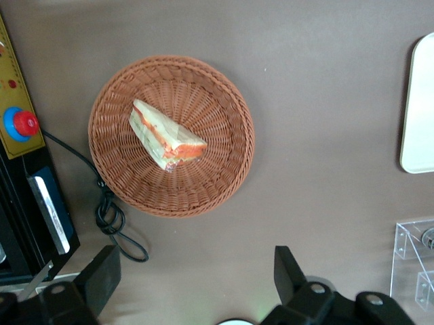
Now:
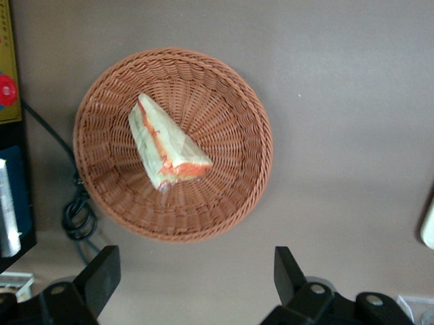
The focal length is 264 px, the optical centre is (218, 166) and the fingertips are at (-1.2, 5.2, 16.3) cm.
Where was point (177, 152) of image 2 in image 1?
[173, 138]
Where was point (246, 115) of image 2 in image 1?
[224, 97]
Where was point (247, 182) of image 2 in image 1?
[238, 152]
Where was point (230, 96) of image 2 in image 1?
[207, 84]
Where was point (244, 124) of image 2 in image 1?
[224, 104]
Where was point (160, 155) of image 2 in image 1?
[160, 143]
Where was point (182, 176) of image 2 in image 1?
[182, 157]
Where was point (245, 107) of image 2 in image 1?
[221, 91]
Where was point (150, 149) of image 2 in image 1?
[152, 141]
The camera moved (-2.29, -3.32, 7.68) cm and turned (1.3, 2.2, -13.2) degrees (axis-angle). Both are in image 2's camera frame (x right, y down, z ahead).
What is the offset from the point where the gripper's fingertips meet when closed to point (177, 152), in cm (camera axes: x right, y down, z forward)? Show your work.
Match in image 1: (173, 138)
Lens distortion: small
With the camera's turn undone = (173, 138) rotated by (-1.3, -2.2, 13.2) degrees = (170, 133)
Parallax in y = 133 - 152 = -19 px
Pixels from centre = 133 - 166 = -33 px
Depth = (focal length * move down - pixels from centre * move ahead) / parallax = (264 * (-3.32) - (-33) * 7.68) / (-19) = (-876.48 - (-253.44)) / (-19) = -623.04 / (-19) = 32.8 cm
Right of the camera = (x - centre x) * depth / focal length = (177 - 218) * 32.8 / 264 = -5.1 cm
Down from the camera = (y - centre y) * depth / focal length = (152 - 166) * 32.8 / 264 = -1.7 cm
From the fingertips = (right, down, depth) - fingertips = (-5.1, -1.7, 32.8) - (-1.2, 5.2, 16.3) = (-3.9, -6.9, 16.5) cm
Between the fingers? no
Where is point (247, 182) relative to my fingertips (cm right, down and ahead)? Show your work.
Match in image 1: (238, 152)
Lens distortion: small
With the camera's turn undone = (238, 152) rotated by (-1.3, -2.2, 13.2) degrees = (230, 162)
Parallax in y = 162 - 182 = -20 px
Pixels from centre = 162 - 166 = -4 px
Depth = (focal length * move down - pixels from centre * move ahead) / parallax = (264 * (-3.32) - (-4) * 7.68) / (-20) = (-876.48 - (-30.72)) / (-20) = -845.76 / (-20) = 42.3 cm
Right of the camera = (x - centre x) * depth / focal length = (247 - 218) * 42.3 / 264 = 4.6 cm
Down from the camera = (y - centre y) * depth / focal length = (182 - 166) * 42.3 / 264 = 2.6 cm
From the fingertips = (right, down, depth) - fingertips = (4.6, 2.6, 42.3) - (-1.2, 5.2, 16.3) = (5.8, -2.6, 26.0) cm
Between the fingers? no
